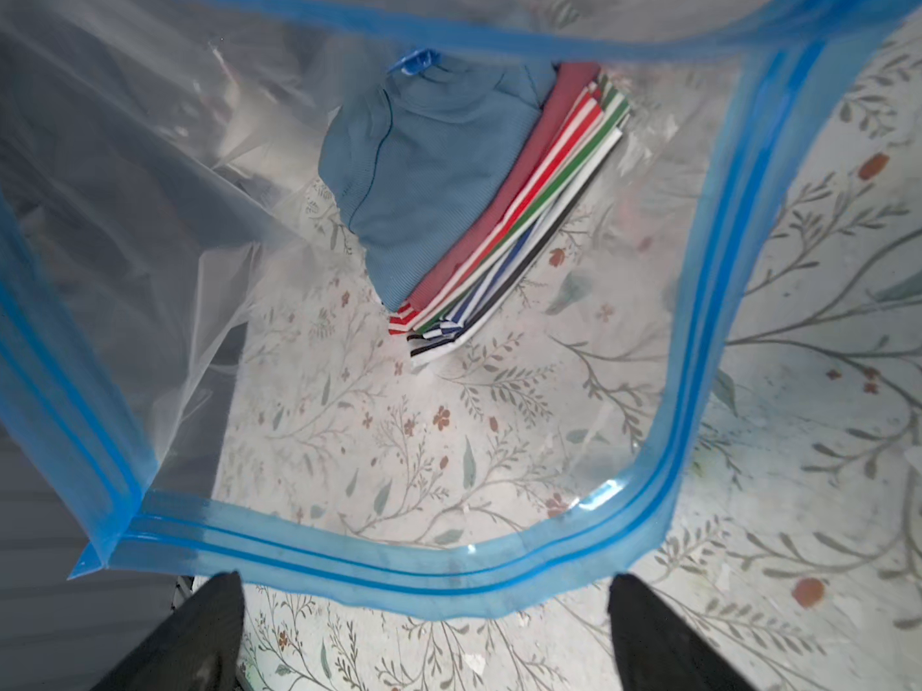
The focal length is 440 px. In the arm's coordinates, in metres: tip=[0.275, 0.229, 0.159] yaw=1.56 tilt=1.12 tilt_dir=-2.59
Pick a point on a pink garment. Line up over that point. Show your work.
Pink garment: at (578, 74)
Going straight down, the gripper lands at: (682, 578)
Error right in the image ≈ 0.010 m, ignoring height (the point only appears left of the landing spot because of the viewpoint)
Error up in the image ≈ 0.240 m
Image right, in the arm's axes = (cos(yaw), sin(yaw)) = (cos(1.56), sin(1.56)) = (0.011, 1.000)
Image up, in the arm's axes = (-sin(yaw), cos(yaw)) = (-1.000, 0.011)
Move = error right × image right + error up × image up = 0.010 × (0.011, 1.000) + 0.240 × (-1.000, 0.011) = (-0.240, 0.013) m
Goal = tip + move = (0.275, 0.229) + (-0.240, 0.013) = (0.035, 0.242) m
Distance to move = √((-0.240)² + 0.013²) = 0.240 m
Already lined up (within 0.02 m)? 0.240 ≥ 0.02, so no
